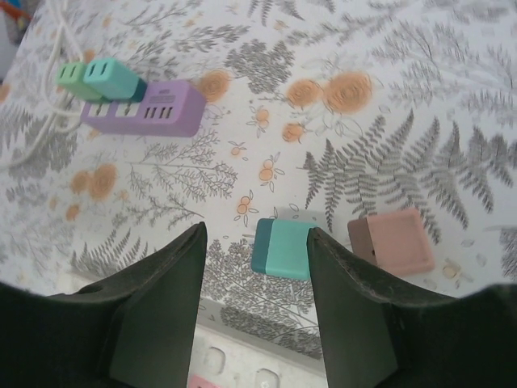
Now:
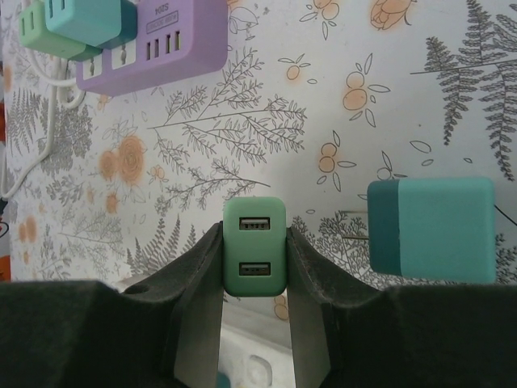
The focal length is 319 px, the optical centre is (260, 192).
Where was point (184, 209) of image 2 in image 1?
[136, 225]
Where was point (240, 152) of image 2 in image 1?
[189, 192]
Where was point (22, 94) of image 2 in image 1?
[14, 109]
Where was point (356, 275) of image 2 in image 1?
[244, 281]
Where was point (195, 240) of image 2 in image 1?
[139, 248]
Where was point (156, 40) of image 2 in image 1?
[154, 108]
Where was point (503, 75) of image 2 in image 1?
[335, 179]
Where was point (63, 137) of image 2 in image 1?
[44, 152]
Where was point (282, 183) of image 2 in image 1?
[212, 217]
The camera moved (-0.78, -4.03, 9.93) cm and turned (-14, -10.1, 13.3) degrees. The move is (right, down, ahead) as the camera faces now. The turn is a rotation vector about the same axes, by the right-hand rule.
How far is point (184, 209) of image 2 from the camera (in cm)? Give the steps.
Match in image 1: (136, 225)
Lens distortion: small
Corrected for the turn = (136, 225) rotated by (14, 10.1, -13.3) degrees = (199, 167)
Parallax in y = 167 - 209 = -42 px
Pixels from centre = 167 - 192 = -25 px
Depth = (focal length * move down - pixels from centre * move ahead) / parallax = (319 * (-4.03) - (-25) * 9.93) / (-42) = (-1285.57 - (-248.25)) / (-42) = -1037.32 / (-42) = 24.7 cm
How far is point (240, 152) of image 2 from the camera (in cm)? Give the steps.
Match in image 1: (189, 192)
Lens distortion: small
Corrected for the turn = (189, 192) rotated by (14, 10.1, -13.3) degrees = (238, 124)
Parallax in y = 124 - 152 = -28 px
Pixels from centre = 124 - 192 = -68 px
Depth = (focal length * move down - pixels from centre * move ahead) / parallax = (319 * (-4.03) - (-68) * 9.93) / (-28) = (-1285.57 - (-675.24)) / (-28) = -610.33 / (-28) = 21.8 cm
